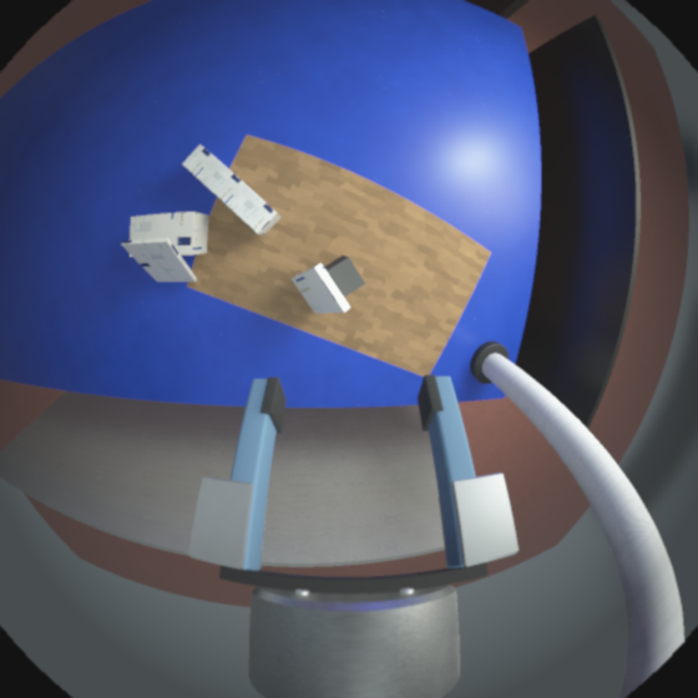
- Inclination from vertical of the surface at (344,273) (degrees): 90°
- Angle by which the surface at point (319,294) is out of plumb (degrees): 25°
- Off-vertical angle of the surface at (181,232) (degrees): 90°
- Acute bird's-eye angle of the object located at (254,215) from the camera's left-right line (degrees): 46°
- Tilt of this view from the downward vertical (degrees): 22°
